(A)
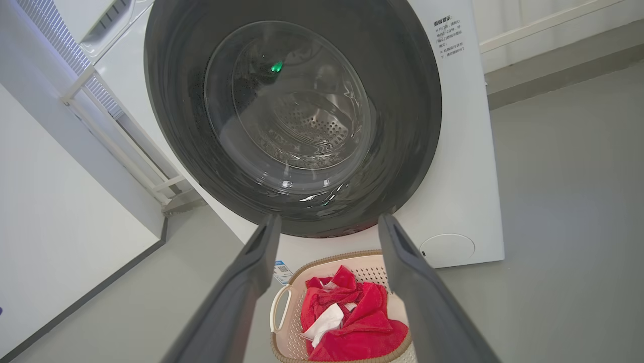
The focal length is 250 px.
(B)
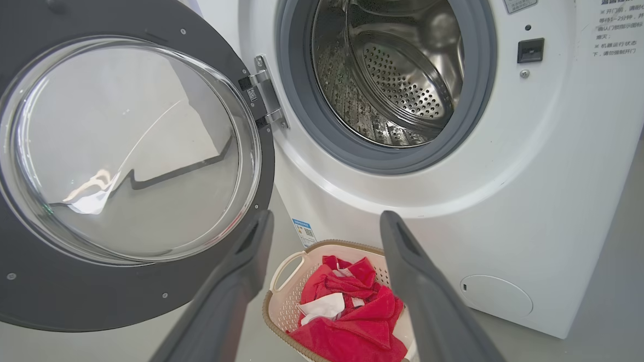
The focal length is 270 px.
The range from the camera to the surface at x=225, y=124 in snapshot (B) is 44 centimeters.
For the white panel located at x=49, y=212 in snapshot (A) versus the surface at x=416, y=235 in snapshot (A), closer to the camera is the surface at x=416, y=235 in snapshot (A).
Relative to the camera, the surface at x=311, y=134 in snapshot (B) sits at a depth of 48 centimeters.
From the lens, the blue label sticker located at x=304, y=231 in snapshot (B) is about 70 centimeters away.
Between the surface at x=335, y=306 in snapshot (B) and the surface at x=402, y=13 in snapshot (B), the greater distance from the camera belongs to the surface at x=402, y=13 in snapshot (B).
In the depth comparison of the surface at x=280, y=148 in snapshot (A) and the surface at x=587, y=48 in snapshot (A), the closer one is the surface at x=280, y=148 in snapshot (A).
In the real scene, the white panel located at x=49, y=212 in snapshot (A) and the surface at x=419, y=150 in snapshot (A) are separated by 176 centimeters, point to point.
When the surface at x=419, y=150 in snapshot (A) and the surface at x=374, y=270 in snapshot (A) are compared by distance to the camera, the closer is the surface at x=419, y=150 in snapshot (A).
